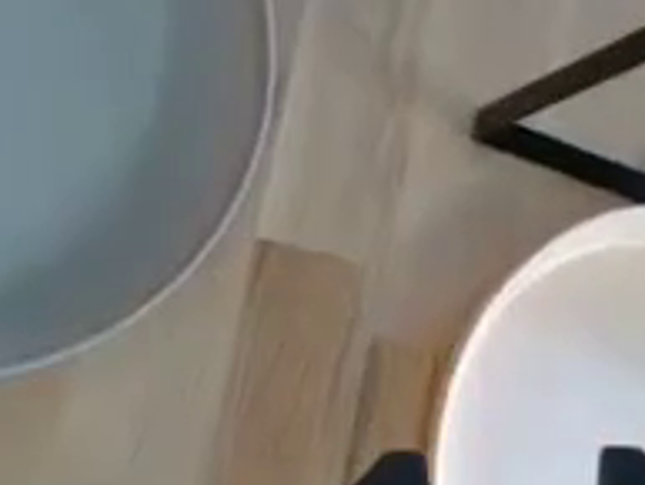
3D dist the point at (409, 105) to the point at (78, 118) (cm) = 10.7
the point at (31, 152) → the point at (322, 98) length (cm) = 9.1
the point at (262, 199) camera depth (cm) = 34.3
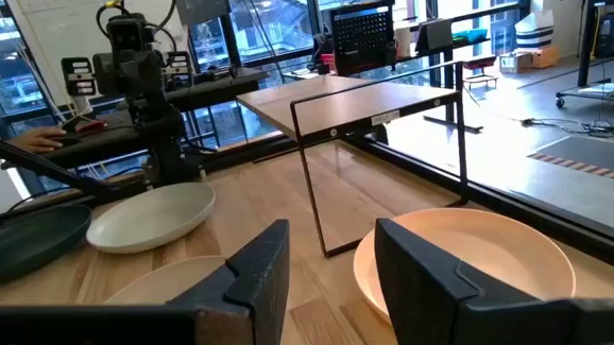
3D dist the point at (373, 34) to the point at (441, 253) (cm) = 233.6
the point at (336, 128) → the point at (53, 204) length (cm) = 64.8
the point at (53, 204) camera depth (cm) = 68.7
